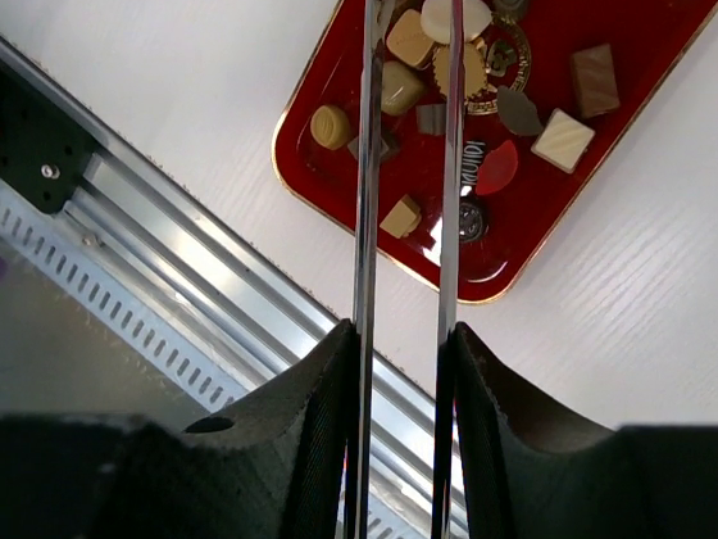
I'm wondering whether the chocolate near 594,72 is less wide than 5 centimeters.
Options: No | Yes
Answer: Yes
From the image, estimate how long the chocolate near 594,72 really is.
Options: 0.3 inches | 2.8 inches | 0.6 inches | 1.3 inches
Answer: 1.3 inches
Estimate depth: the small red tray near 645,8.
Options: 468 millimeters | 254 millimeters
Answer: 254 millimeters
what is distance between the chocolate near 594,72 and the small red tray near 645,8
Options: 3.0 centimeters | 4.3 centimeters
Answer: 4.3 centimeters
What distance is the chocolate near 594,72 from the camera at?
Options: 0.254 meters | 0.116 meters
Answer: 0.254 meters
